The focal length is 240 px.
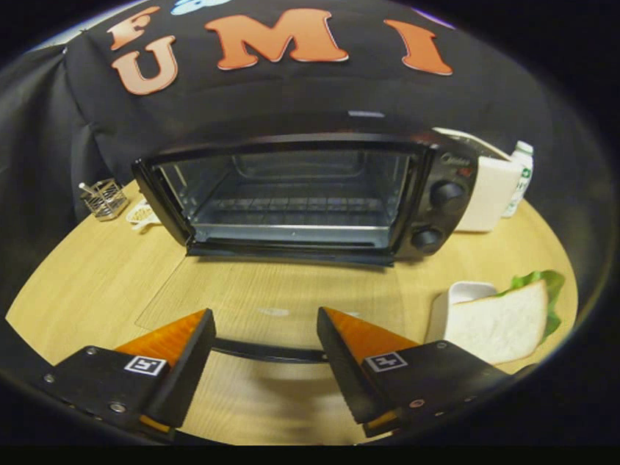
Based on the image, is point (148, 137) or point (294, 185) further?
point (148, 137)

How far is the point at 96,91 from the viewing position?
48.3 cm

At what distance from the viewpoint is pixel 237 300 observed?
0.288 metres

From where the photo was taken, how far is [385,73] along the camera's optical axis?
0.449 m

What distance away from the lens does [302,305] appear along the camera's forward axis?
0.904 ft

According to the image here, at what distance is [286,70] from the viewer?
470 millimetres

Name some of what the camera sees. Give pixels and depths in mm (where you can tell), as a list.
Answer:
- white bottle (520,177)
- tabletop (96,288): 316 mm
- small white dish (460,296): 236 mm
- green lettuce leaf (549,284)
- white box (490,192)
- small wire basket (106,199)

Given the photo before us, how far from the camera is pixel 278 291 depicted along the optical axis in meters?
0.293

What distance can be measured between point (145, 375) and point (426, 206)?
0.818 ft

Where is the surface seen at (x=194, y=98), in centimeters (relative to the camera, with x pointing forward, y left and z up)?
(54.8, 32.0, 46.1)

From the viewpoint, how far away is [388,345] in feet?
0.323

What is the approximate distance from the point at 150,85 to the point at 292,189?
64.2 centimetres

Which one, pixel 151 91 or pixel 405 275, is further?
pixel 151 91

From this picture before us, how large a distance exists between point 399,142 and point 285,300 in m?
0.235

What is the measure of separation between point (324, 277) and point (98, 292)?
0.413 m

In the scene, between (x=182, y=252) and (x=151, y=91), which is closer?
(x=182, y=252)

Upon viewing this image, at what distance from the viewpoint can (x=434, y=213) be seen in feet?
0.724

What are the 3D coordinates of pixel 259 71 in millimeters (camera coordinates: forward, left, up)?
(475, 104, 473)
